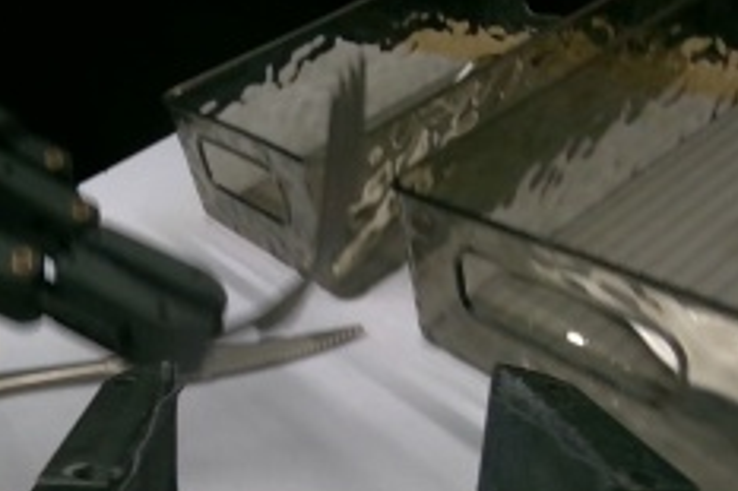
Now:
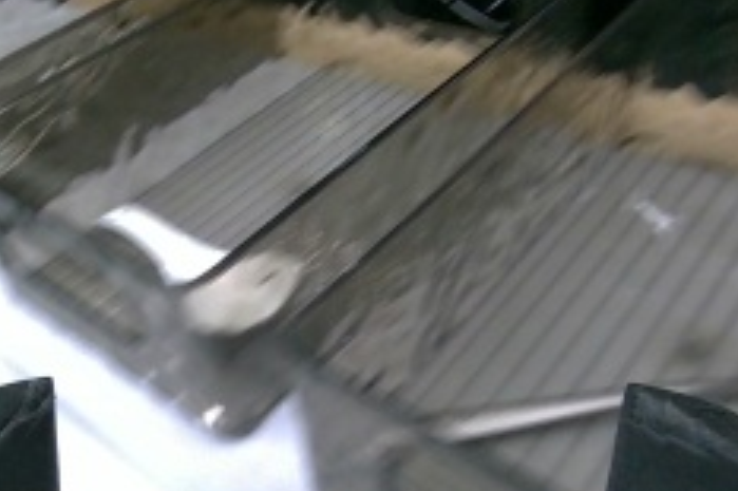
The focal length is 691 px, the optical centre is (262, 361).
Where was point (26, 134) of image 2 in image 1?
hidden
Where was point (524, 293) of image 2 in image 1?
out of view
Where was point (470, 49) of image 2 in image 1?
out of view
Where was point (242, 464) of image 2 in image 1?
out of view
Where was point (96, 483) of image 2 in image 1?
out of view
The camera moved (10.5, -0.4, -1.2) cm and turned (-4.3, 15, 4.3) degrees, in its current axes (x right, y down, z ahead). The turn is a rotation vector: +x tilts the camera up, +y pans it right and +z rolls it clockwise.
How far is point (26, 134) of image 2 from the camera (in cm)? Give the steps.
In image 1: hidden, so can't triangulate
Estimated depth ≈ 33.6 cm
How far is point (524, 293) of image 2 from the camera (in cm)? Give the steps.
In image 1: out of view, so can't triangulate
Estimated depth ≈ 27.3 cm
